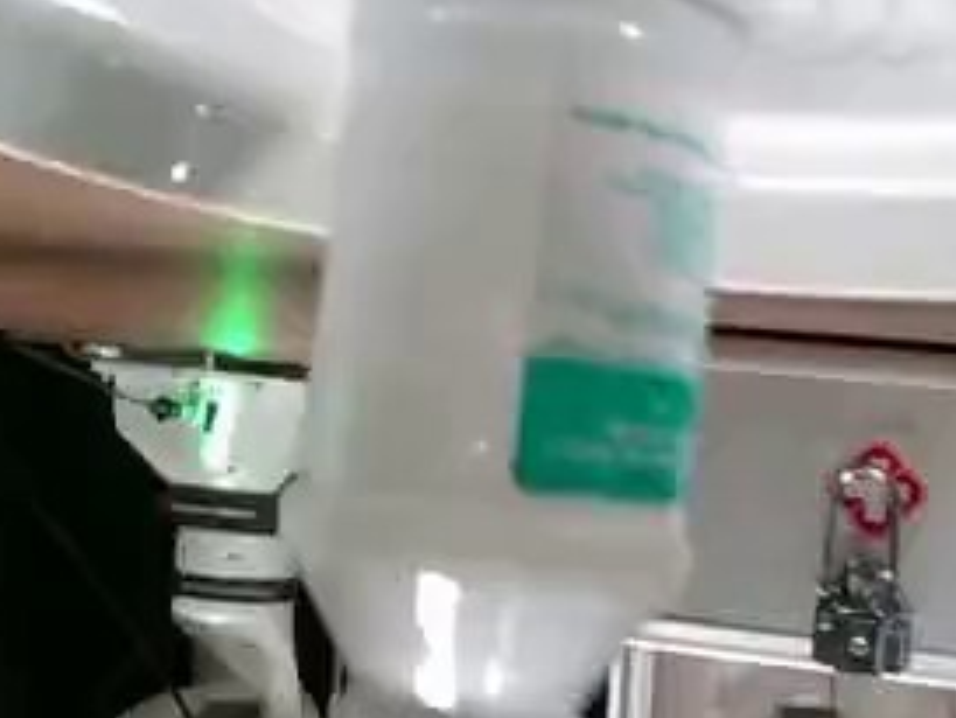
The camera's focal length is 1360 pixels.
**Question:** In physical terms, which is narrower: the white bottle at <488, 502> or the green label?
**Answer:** the green label

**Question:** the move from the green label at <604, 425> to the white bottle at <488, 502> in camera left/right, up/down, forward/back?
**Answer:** 12 millimetres to the left / 8 millimetres down / 4 millimetres back

